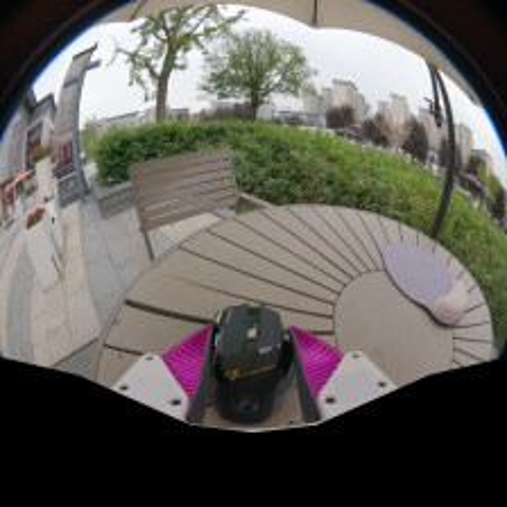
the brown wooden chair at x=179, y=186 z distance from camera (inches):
30.5
